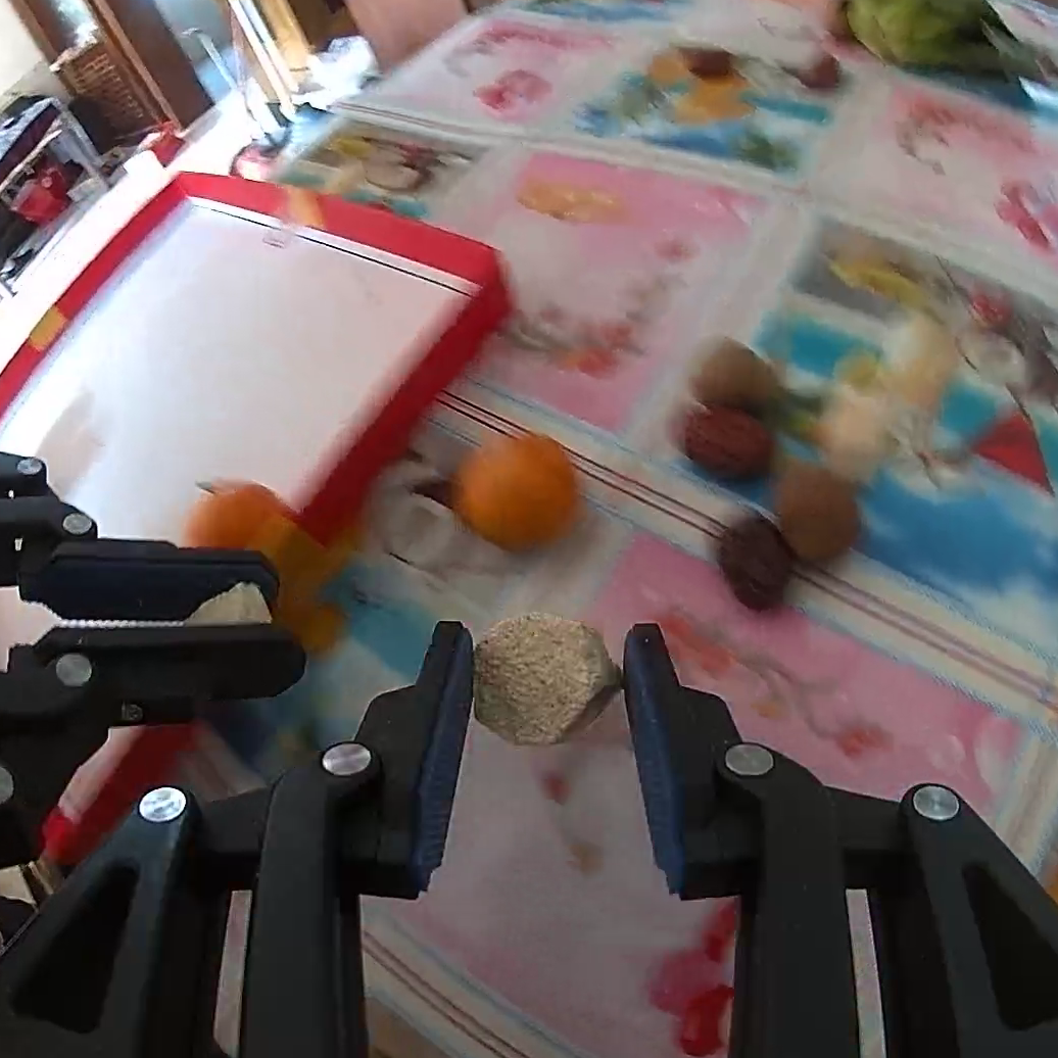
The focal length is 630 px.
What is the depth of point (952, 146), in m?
0.224
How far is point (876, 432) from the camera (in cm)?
14.6
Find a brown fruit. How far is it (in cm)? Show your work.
Pixel: (727, 443)
Edge pixels: (681, 442), (773, 446)
Size in pixels = √((773 - 681)² + (446 - 442)²) = 92 px
Physical size ≈ 2.5 cm
Distance from the camera = focal length · physical size / size in pixels = 630 · 2.5 / 92 = 17.1 cm
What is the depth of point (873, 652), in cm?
13.9
